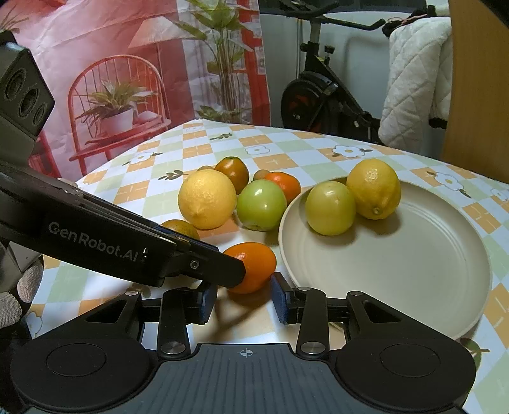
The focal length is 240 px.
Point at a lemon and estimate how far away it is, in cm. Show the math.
Pixel: (207, 196)
Endpoints: (185, 180), (228, 217)
Apparent span = √((228 − 185)² + (217 − 180)²) = 57 px
Physical span ≈ 5.3 cm
Distance = focal length × physical span ÷ apparent span = 240 × 5.3 ÷ 57 = 22.3 cm
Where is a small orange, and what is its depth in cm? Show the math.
Pixel: (258, 259)
Endpoints: (248, 242), (254, 291)
Apparent span = √((254 − 248)² + (291 − 242)²) = 49 px
Physical span ≈ 3.4 cm
Distance = focal length × physical span ÷ apparent span = 240 × 3.4 ÷ 49 = 16.7 cm
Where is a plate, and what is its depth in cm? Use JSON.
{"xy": [423, 260], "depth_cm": 16.0}
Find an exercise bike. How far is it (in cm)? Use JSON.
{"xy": [317, 102], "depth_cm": 106.2}
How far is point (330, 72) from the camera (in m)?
0.936
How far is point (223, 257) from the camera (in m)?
0.125
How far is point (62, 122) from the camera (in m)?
0.662
